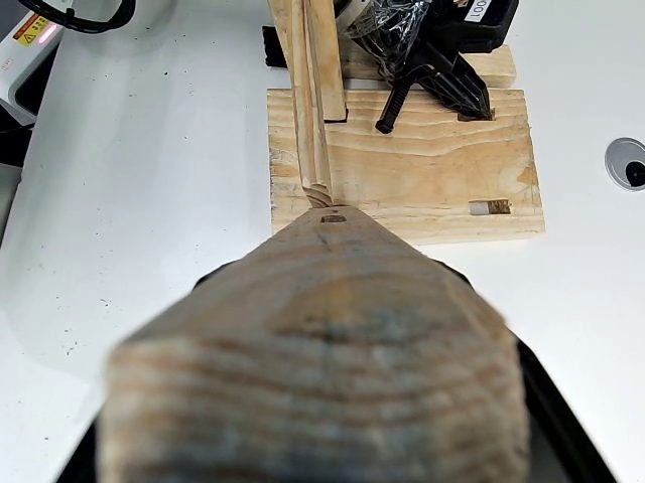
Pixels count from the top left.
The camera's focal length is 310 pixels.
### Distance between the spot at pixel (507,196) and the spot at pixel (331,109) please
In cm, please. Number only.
16.4

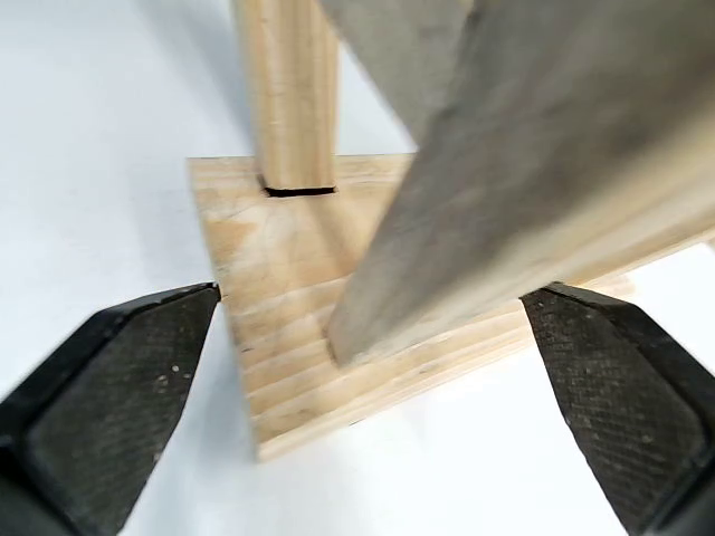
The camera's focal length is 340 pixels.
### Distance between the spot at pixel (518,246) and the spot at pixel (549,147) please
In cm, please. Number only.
2.0

